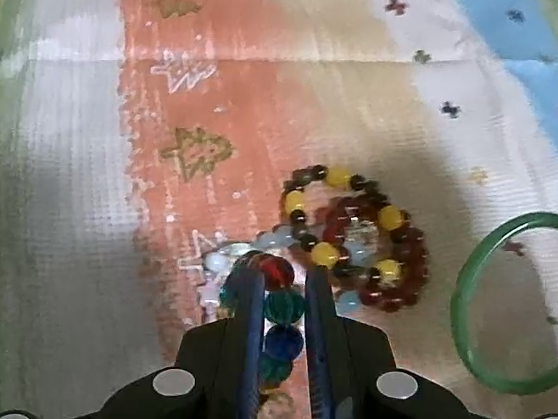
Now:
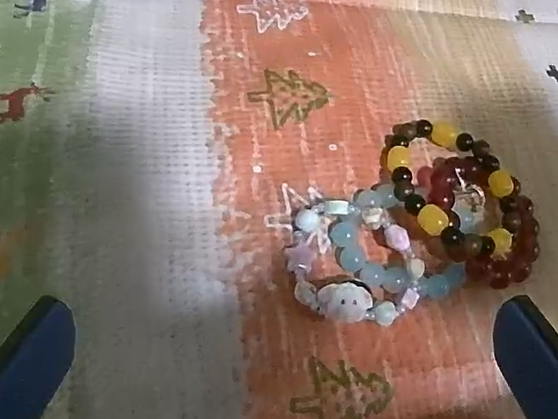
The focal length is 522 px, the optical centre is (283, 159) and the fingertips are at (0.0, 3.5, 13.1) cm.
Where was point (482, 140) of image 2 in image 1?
[372, 180]
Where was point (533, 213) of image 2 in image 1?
[424, 242]
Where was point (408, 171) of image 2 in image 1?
[303, 213]
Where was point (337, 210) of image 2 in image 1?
[240, 251]
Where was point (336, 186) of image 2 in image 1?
[240, 230]
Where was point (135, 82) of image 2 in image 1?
[62, 145]
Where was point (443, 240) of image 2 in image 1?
[334, 273]
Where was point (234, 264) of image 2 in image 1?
[153, 303]
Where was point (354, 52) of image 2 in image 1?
[256, 105]
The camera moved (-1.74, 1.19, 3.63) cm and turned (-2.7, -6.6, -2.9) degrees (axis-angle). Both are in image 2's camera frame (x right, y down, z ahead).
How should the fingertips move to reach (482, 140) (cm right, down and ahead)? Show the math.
In image 1: (372, 180)
Lens distortion: too large to triangulate
Estimated depth ~ 26.5 cm
Right of the camera ~ 10.6 cm
Down from the camera ~ -1.0 cm
Offset = (right, down, depth) - fingertips = (10.6, -1.0, 26.5) - (0.0, 3.5, 13.1) = (10.6, -4.5, 13.4) cm
Between the fingers? no
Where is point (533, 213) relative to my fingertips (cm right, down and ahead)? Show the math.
In image 1: (424, 242)
Lens distortion: too large to triangulate
Estimated depth ~ 26.1 cm
Right of the camera ~ 13.7 cm
Down from the camera ~ 3.0 cm
Offset = (right, down, depth) - fingertips = (13.7, 3.0, 26.1) - (0.0, 3.5, 13.1) = (13.7, -0.5, 13.0) cm
Between the fingers? no
